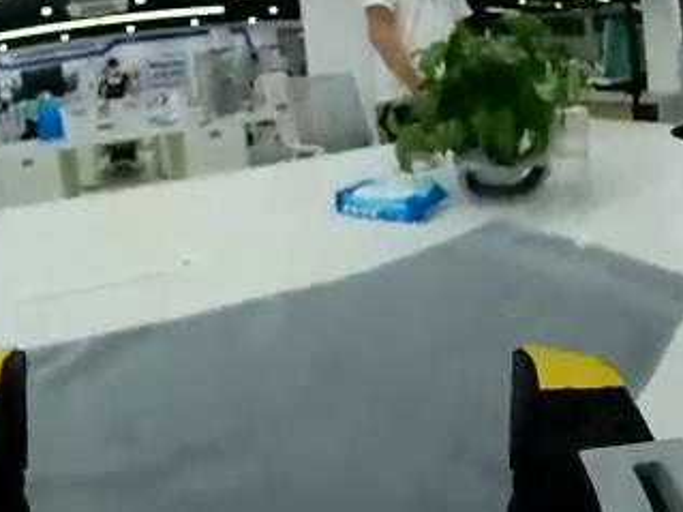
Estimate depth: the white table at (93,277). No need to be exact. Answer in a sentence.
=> It's about 21 inches away.
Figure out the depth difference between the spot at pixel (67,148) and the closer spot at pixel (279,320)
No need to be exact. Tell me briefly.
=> Around 81 inches deeper.
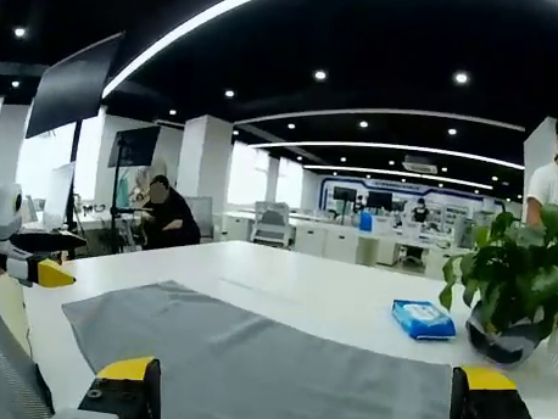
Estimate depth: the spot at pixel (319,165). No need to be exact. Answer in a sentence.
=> It's about 236 inches away.
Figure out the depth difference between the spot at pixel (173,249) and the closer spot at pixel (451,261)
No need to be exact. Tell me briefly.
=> Around 22 inches deeper.
